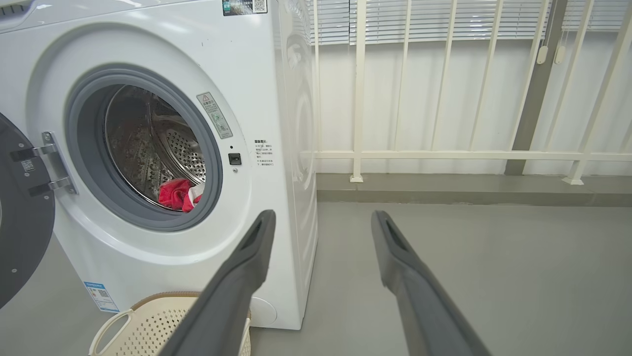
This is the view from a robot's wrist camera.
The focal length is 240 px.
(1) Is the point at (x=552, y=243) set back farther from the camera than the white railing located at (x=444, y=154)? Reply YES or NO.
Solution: NO
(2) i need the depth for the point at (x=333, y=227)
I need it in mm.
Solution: approximately 1123 millimetres
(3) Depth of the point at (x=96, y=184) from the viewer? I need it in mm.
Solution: approximately 526 millimetres
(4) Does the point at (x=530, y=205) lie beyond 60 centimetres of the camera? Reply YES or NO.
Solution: YES
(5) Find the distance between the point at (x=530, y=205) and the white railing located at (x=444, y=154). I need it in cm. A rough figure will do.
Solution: approximately 50 centimetres
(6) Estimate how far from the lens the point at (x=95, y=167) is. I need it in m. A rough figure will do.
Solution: approximately 0.53 metres
